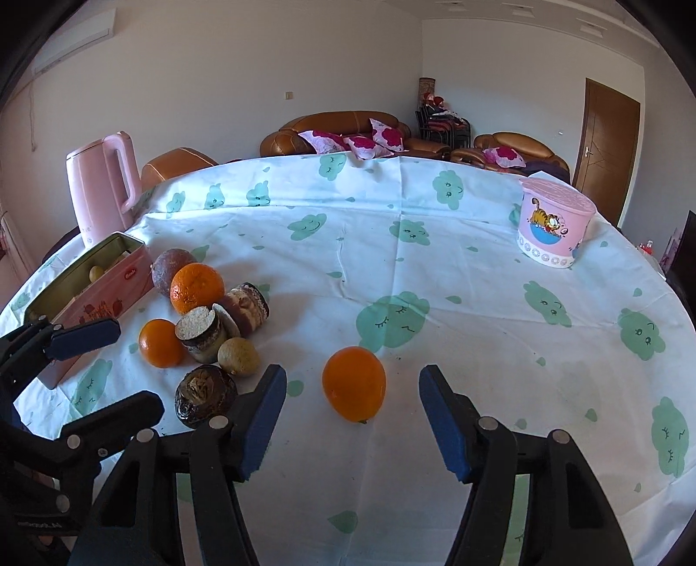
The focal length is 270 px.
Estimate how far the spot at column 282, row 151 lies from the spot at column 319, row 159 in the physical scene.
Around 2096 mm
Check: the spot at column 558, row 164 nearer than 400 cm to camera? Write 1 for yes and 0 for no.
1
